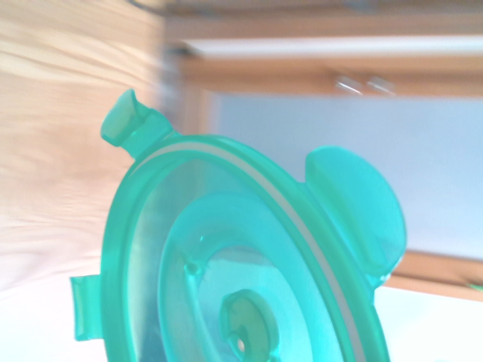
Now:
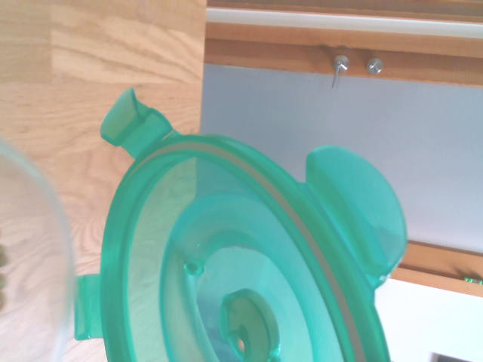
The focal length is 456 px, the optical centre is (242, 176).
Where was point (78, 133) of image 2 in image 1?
[12, 119]
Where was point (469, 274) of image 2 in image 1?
[474, 280]
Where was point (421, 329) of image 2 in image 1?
[428, 339]
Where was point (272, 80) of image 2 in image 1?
[273, 100]
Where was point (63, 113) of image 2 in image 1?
out of view
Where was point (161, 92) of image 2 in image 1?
[102, 92]
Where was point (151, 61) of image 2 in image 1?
[88, 65]
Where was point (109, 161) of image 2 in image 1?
[47, 145]
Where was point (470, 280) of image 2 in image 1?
[475, 287]
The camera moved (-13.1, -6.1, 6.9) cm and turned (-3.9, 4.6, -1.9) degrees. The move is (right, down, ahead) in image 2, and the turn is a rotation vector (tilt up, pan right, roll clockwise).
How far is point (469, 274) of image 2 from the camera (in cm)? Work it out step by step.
Match in image 1: (474, 280)
Lens distortion: small
With the camera's turn undone = (474, 280) rotated by (3.9, -4.6, 1.9) degrees = (424, 251)
Disparity in x = 424 − 469 = -45 px
Pixels from centre = 424 − 242 = 182 px
Depth = (focal length × move right − pixels from centre × move ahead) / disparity = (456 × (-13.1) − 182 × 6.9) / (-45) = (-5973.6 − 1255.8) / (-45) = -7229.4 / (-45) = 160.7 cm
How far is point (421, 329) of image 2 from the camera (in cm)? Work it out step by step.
Match in image 1: (428, 339)
Lens distortion: small
With the camera's turn undone = (428, 339) rotated by (3.9, -4.6, 1.9) degrees = (378, 306)
Disparity in x = 378 − 421 = -43 px
Pixels from centre = 378 − 242 = 136 px
Depth = (focal length × move right − pixels from centre × move ahead) / disparity = (456 × (-13.1) − 136 × 6.9) / (-43) = (-5973.6 − 938.4) / (-43) = -6912 / (-43) = 160.7 cm
